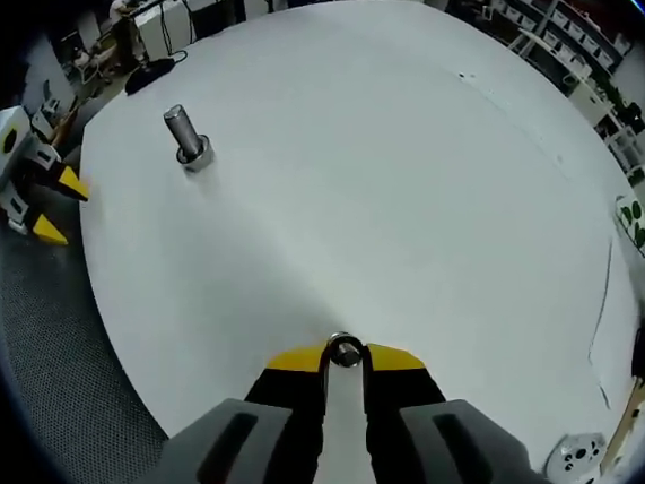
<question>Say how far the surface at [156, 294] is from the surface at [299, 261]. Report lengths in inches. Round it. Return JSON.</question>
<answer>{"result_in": 5}</answer>
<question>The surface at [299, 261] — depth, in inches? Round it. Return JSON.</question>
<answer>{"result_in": 7}</answer>
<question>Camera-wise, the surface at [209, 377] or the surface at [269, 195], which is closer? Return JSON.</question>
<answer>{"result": "surface at [209, 377]"}</answer>
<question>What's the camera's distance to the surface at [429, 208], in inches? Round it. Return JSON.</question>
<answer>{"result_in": 7}</answer>
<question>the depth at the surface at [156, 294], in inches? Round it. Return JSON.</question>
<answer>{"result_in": 6}</answer>
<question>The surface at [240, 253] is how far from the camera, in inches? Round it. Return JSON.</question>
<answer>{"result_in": 7}</answer>
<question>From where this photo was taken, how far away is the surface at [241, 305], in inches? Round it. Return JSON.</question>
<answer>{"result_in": 6}</answer>
